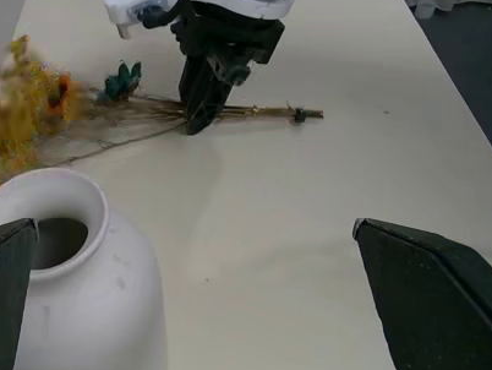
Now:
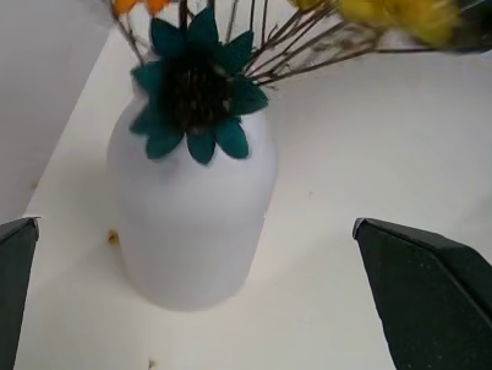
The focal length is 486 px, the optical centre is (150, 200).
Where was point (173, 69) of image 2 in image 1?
moved
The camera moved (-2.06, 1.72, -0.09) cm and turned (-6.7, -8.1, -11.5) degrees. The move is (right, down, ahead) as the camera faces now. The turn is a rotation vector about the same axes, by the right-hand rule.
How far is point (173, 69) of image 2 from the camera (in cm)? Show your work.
Match in image 1: it moved, so can't triangulate
Depth by eye: about 14.1 cm
